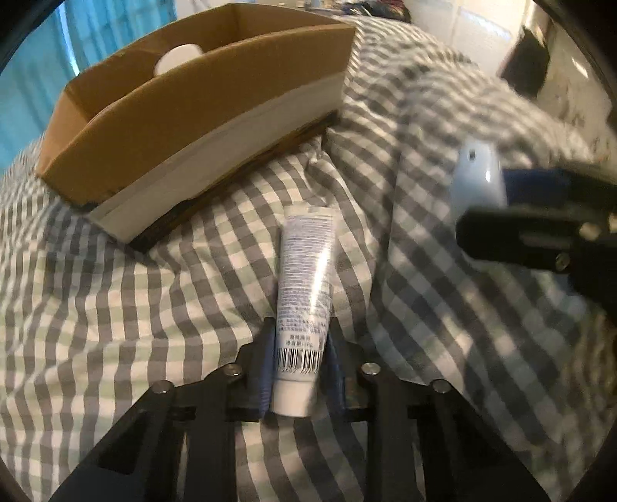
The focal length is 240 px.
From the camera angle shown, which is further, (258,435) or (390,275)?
(390,275)

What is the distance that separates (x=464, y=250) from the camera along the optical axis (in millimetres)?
68

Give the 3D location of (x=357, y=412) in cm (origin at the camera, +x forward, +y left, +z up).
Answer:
(6.5, -1.9, -4.8)

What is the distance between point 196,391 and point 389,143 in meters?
0.20

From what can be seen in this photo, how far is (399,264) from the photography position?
0.12m

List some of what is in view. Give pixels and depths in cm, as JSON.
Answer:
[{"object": "white tube", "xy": [307, 286], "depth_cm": 11.3}]

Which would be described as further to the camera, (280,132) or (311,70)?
(280,132)

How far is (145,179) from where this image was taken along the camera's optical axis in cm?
10.5

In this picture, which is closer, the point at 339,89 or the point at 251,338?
the point at 251,338

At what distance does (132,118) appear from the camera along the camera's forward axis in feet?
0.24

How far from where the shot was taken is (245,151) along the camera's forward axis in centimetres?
14.8

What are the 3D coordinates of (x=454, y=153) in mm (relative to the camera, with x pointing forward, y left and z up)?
(115, -99, 71)

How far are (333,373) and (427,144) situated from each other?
0.15 meters

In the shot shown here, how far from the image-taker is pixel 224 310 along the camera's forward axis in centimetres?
12.2

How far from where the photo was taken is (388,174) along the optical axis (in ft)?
0.50

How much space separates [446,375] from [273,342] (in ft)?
0.28

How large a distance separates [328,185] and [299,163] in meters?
0.04

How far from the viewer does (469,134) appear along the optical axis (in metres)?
0.11
